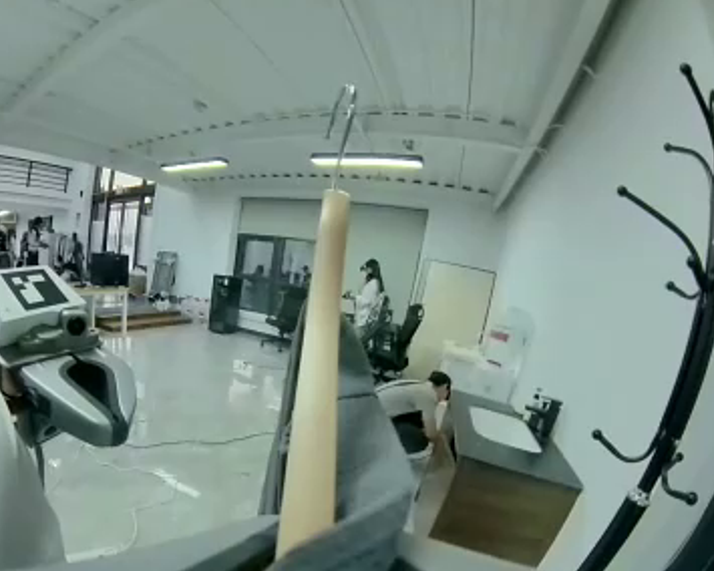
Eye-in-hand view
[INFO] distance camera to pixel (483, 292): 3.982 m
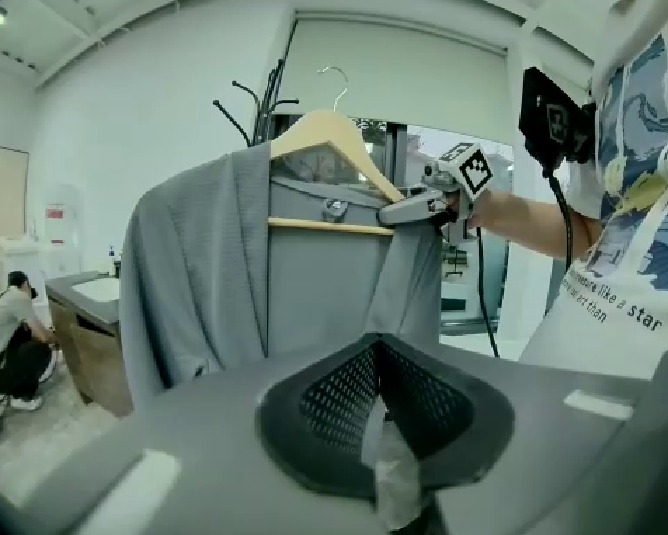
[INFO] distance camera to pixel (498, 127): 0.871 m
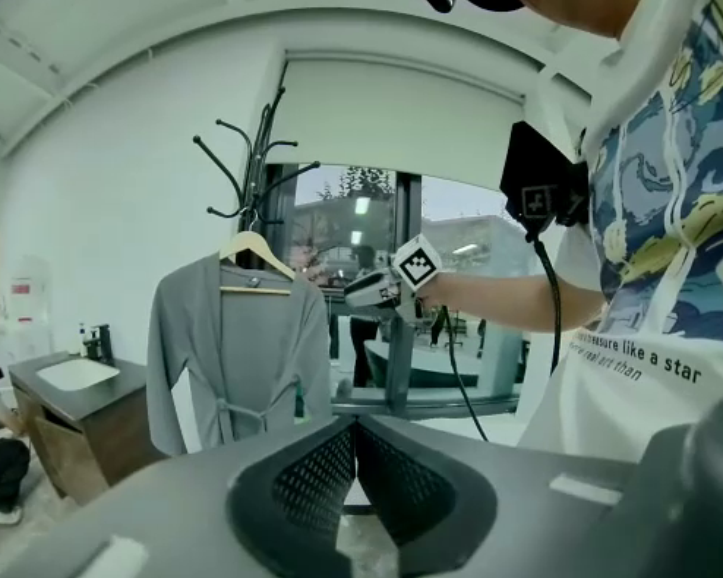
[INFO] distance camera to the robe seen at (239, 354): 0.529 m
